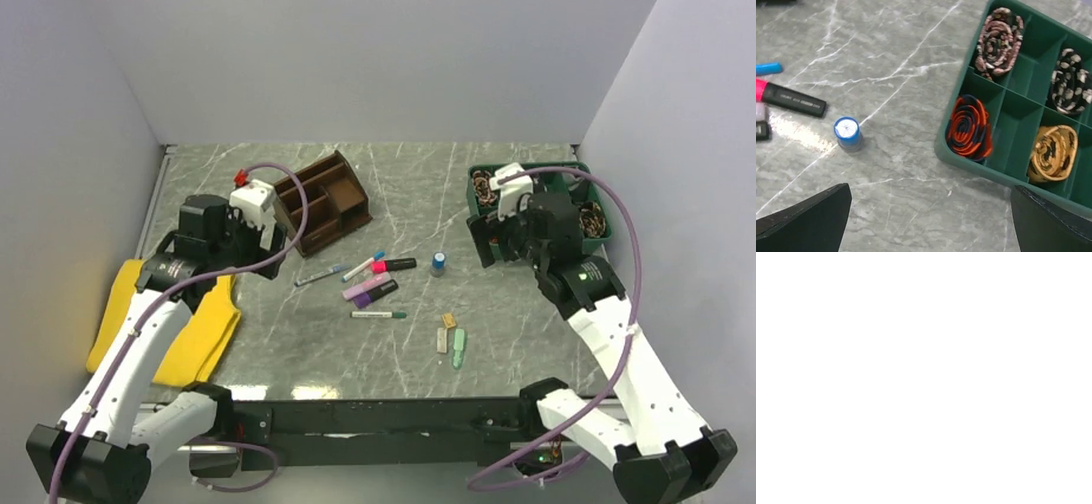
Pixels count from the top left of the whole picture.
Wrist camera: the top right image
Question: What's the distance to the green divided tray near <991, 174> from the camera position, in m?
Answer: Approximately 0.349m.

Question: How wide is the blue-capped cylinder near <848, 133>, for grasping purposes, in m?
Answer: Approximately 0.027m.

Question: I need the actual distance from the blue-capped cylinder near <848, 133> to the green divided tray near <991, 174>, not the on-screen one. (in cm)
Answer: Approximately 17.6cm.

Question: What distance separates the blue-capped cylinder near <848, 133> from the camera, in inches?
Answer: Approximately 12.5in.

